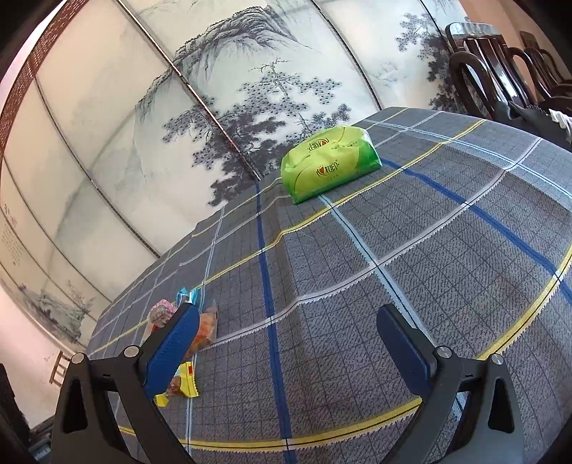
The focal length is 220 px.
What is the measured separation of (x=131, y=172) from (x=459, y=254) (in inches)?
32.88

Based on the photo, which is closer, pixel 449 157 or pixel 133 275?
pixel 449 157

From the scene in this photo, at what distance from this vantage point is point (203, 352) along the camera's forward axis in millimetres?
202

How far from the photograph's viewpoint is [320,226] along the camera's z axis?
25.1cm

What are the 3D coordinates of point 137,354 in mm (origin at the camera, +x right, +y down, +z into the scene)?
(-55, 42, 60)

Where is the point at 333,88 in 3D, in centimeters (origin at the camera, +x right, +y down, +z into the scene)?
(14.7, -49.4, 56.9)

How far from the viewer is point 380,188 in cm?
23.6

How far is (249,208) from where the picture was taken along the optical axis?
16.79 inches

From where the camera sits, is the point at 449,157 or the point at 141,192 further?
the point at 141,192

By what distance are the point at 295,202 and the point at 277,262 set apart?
0.363ft

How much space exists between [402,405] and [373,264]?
0.371ft

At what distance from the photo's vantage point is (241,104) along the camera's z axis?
21.33 inches

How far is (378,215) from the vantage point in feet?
0.677

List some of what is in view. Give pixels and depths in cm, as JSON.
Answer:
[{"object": "yellow packet", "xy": [180, 387], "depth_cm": 16.2}, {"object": "green tissue pack", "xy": [327, 160], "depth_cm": 27.3}]

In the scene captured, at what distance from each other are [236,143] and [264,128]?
9.5cm

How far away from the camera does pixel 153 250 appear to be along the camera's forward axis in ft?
2.479

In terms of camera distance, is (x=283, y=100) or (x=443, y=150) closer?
(x=443, y=150)

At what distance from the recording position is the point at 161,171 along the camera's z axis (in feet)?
1.983
